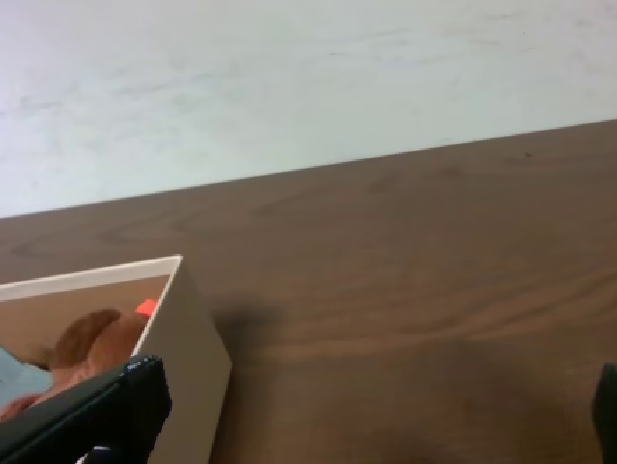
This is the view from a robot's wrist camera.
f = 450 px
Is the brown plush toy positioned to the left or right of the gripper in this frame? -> Left.
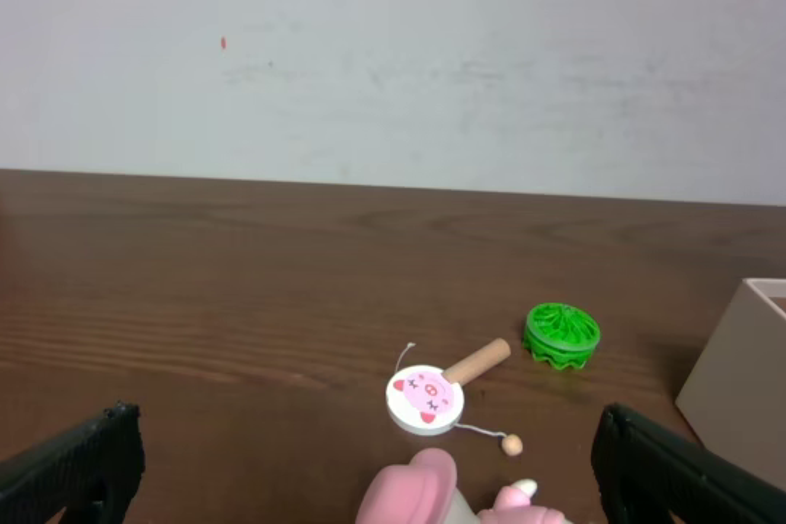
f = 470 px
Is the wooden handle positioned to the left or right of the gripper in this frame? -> Right.
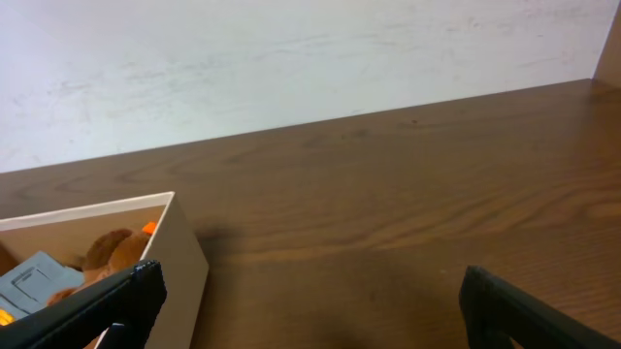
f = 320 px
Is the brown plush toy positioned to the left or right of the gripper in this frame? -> Left.
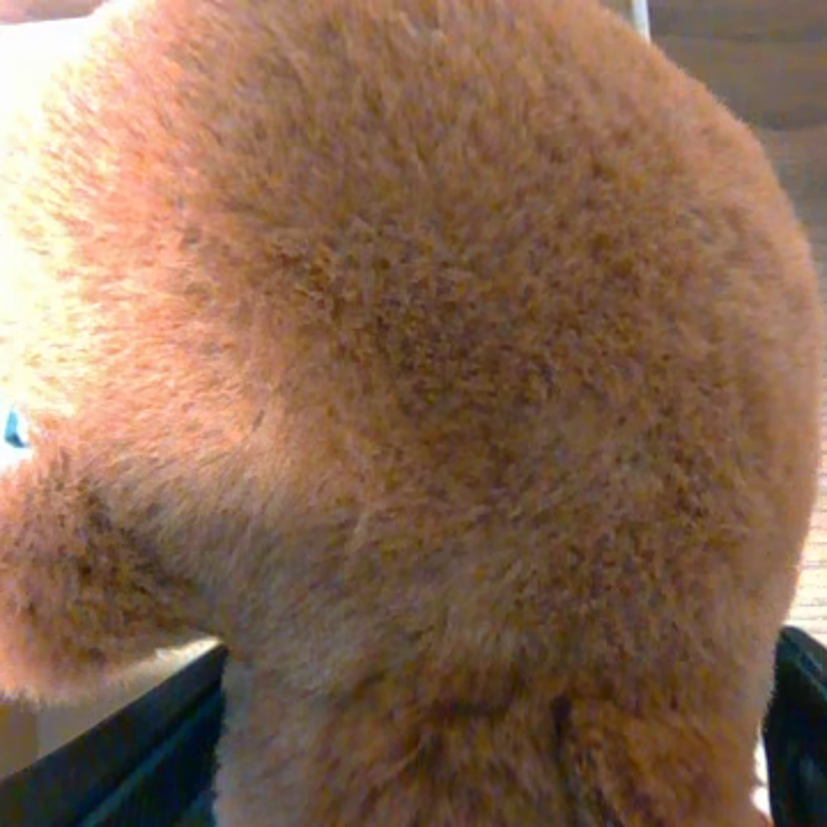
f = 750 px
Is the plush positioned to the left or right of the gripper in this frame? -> Left.
